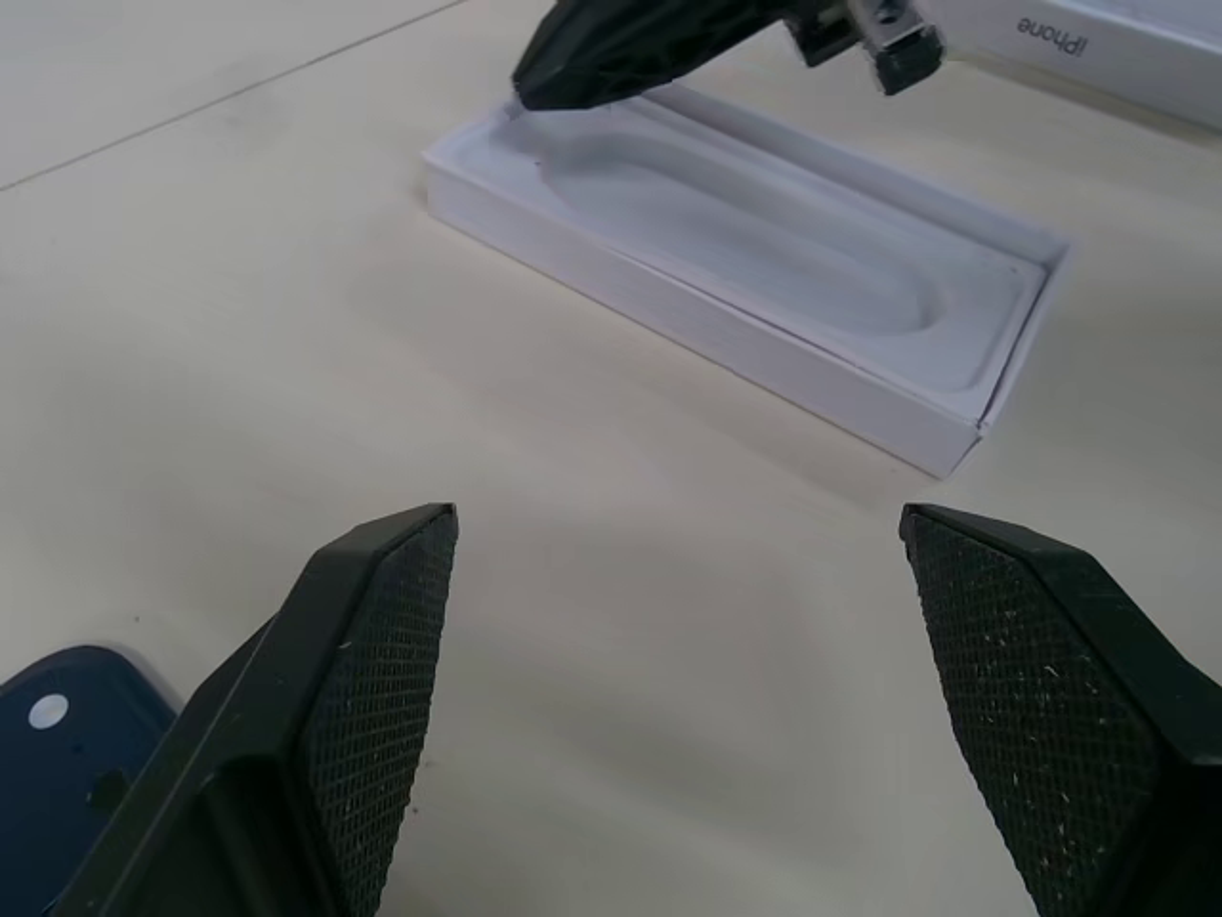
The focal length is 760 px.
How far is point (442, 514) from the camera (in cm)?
9.8
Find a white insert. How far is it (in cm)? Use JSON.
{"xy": [764, 251], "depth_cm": 22.9}
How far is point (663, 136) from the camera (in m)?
0.244
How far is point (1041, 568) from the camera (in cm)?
7.4
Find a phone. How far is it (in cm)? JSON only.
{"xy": [54, 736], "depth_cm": 12.8}
